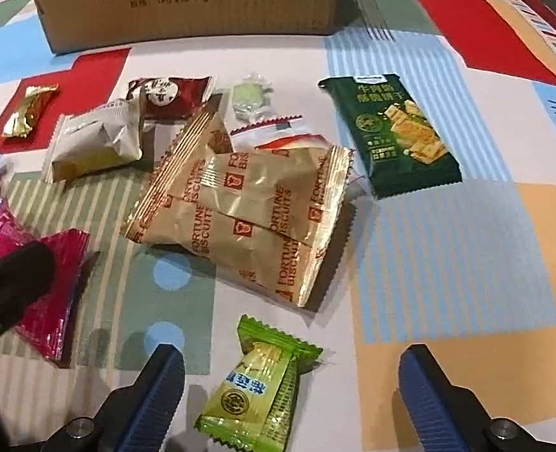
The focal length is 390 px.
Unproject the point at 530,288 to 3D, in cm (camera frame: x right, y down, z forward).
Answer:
(11.8, 2.8, 15.5)

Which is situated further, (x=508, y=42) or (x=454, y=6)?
(x=454, y=6)

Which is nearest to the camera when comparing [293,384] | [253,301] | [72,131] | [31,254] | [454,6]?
[31,254]

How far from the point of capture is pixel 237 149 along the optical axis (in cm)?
19.7

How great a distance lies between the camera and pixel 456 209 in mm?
180

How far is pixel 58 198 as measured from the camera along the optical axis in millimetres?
185

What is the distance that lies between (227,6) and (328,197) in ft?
0.601

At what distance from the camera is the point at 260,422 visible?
0.391ft

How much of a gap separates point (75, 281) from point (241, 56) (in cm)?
18.3

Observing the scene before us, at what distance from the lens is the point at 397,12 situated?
0.308 m

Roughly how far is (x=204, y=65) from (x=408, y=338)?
21.0 centimetres

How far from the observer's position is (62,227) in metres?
0.174

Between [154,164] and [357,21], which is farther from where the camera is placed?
[357,21]

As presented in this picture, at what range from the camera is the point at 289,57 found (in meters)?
0.252

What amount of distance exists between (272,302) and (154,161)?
10.0 centimetres

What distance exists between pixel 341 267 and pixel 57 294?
0.394 ft

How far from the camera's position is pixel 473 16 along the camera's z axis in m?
0.321

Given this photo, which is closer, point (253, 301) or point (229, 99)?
point (253, 301)

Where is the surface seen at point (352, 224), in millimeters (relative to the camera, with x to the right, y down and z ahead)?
(34, -1, 175)

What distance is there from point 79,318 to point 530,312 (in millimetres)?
198

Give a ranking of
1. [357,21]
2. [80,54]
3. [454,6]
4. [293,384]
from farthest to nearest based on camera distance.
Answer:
[454,6]
[357,21]
[80,54]
[293,384]

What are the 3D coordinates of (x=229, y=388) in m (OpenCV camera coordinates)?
(-0.017, 0.055, 0.124)

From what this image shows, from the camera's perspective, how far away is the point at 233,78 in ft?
0.778
